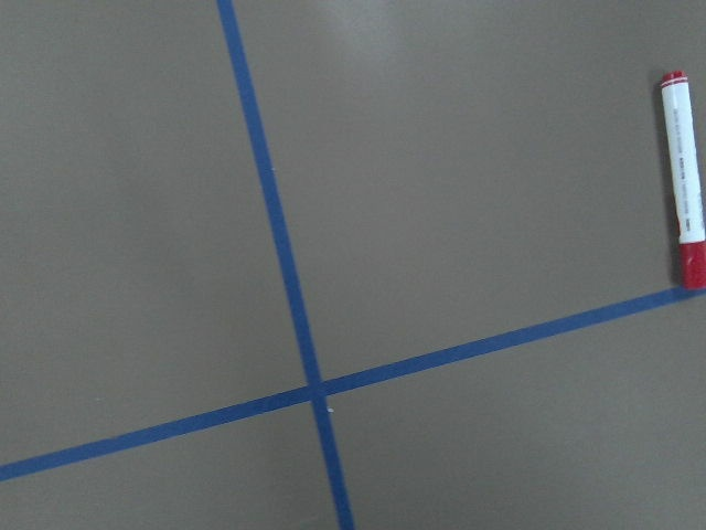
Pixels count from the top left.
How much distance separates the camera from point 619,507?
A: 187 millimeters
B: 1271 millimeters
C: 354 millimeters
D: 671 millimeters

C

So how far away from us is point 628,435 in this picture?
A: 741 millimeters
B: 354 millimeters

B

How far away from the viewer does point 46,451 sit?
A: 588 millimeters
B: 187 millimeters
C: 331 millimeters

C

